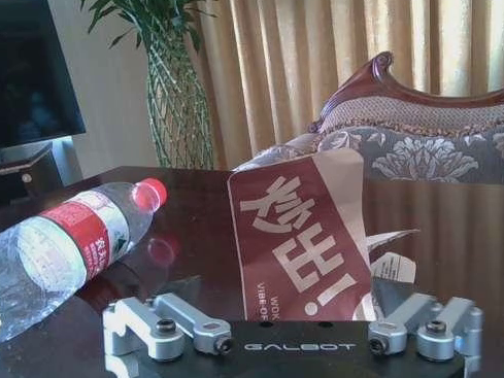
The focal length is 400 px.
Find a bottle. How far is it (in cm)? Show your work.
Location: (44, 253)
Opposite edges: (36, 216), (79, 288)
Size in the image = √((79 − 36)² + (288 − 216)²) = 84 px
Physical size ≈ 6.1 cm
Depth = focal length × physical size ÷ size in the image = 400 × 6.1 ÷ 84 = 29.0 cm
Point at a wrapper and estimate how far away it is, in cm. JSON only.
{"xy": [302, 243], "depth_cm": 21.2}
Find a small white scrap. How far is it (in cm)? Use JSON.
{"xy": [395, 268], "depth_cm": 27.1}
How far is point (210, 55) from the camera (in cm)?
257.8
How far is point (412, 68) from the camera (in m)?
1.984
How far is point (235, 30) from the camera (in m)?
2.426
